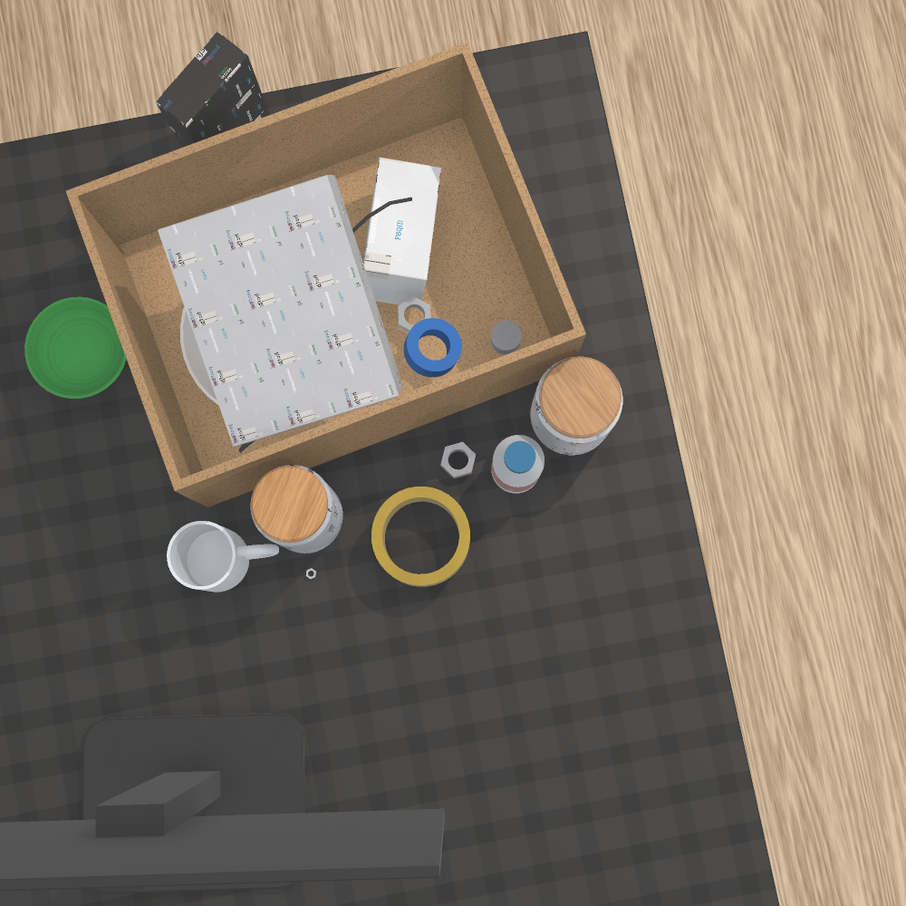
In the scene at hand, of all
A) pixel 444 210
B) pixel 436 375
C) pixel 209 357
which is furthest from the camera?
pixel 444 210

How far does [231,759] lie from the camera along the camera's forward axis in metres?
1.41

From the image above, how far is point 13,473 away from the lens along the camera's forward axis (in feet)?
4.78

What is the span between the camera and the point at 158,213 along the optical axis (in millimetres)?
1436

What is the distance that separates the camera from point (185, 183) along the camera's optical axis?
1.39 metres

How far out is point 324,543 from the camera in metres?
1.40

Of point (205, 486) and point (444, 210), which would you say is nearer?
point (205, 486)

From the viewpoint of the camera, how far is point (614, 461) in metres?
1.46

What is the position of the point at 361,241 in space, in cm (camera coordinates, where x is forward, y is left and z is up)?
(148.2, 9.6, 22.1)

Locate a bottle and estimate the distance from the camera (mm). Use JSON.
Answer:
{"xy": [517, 464], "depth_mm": 1350}

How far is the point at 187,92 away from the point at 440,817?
692 mm

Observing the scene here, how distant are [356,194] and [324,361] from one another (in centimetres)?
27.7

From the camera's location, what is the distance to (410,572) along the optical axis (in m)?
1.44

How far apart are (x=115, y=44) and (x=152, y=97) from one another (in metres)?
0.12

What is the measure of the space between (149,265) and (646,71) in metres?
1.25

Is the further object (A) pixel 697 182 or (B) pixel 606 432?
(A) pixel 697 182

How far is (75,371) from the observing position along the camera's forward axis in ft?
4.81

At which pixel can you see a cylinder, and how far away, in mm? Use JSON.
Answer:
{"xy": [506, 337], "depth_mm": 1445}

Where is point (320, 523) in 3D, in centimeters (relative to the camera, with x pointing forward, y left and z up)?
(130.1, 12.2, -6.4)
